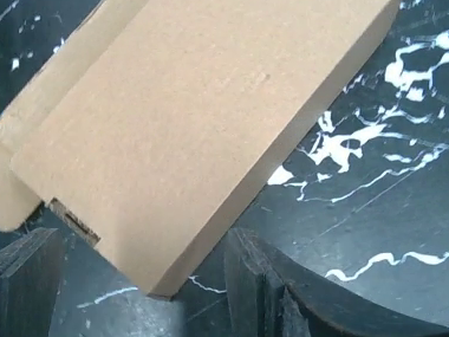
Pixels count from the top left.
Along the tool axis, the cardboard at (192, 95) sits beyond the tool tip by 3.1 inches.
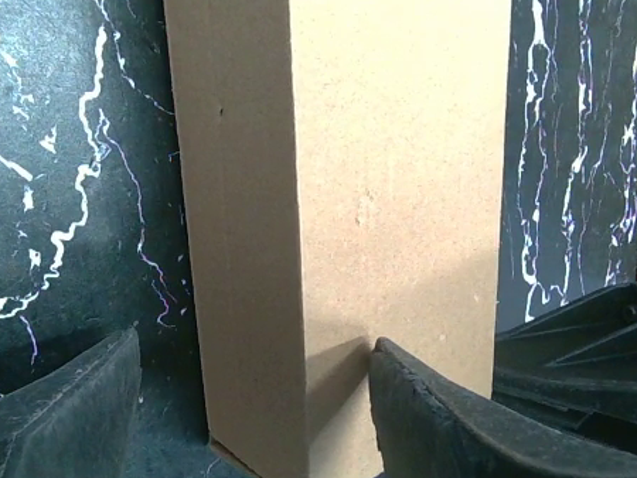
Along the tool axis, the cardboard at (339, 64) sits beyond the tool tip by 1.2 inches.
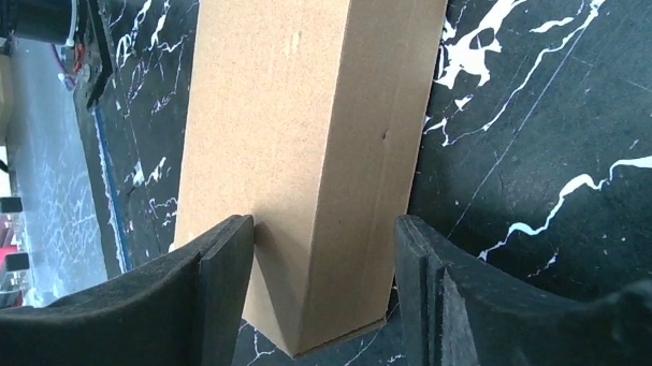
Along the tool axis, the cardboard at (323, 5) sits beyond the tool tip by 1.6 inches.
